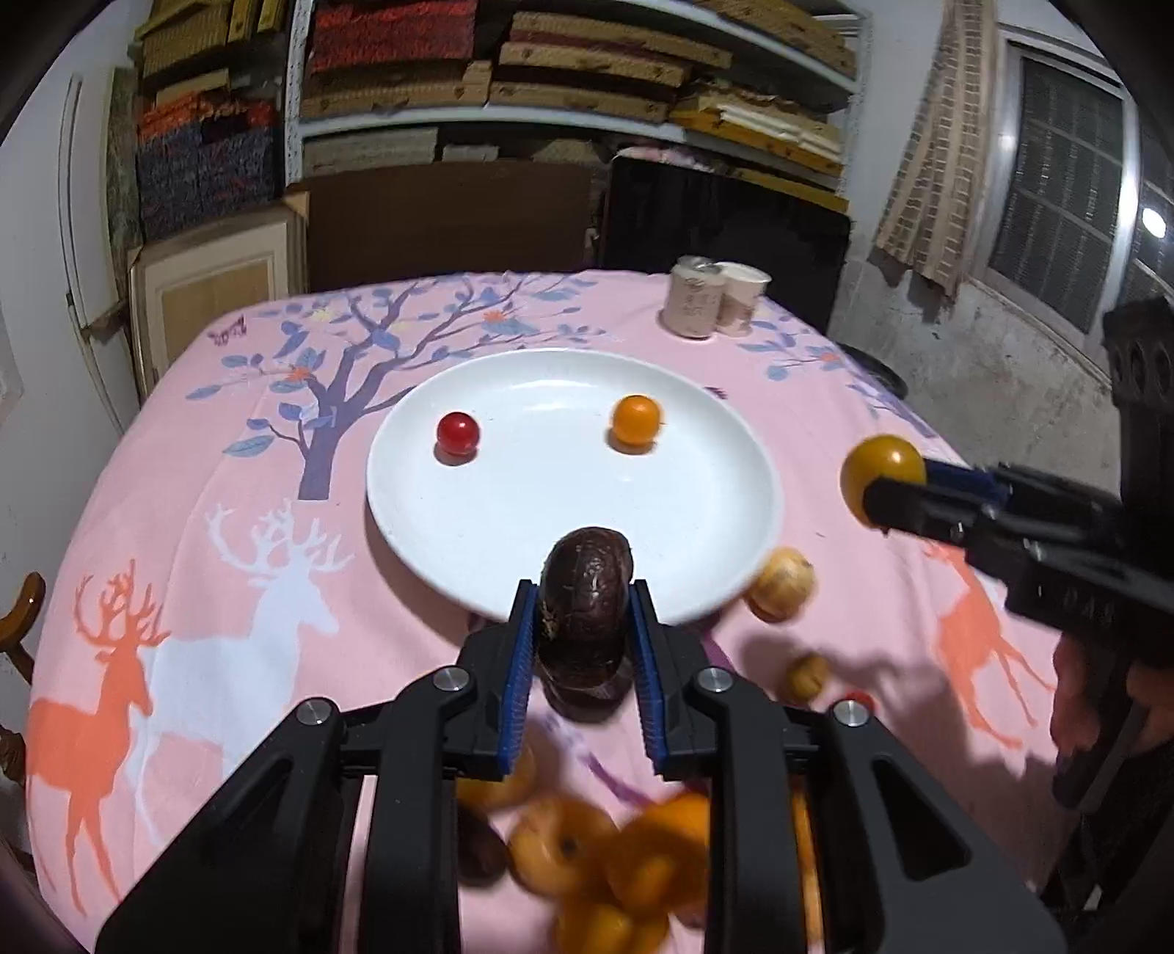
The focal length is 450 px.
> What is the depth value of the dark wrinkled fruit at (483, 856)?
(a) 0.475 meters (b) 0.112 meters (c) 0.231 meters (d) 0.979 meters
(b) 0.112 meters
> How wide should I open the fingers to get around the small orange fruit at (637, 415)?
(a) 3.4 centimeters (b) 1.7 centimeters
(a) 3.4 centimeters
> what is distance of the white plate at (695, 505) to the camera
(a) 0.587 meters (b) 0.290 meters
(b) 0.290 meters
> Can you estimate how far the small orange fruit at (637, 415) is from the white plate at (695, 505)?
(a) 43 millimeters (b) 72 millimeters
(b) 72 millimeters
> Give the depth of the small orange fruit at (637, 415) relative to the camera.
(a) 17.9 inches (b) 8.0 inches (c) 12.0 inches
(c) 12.0 inches
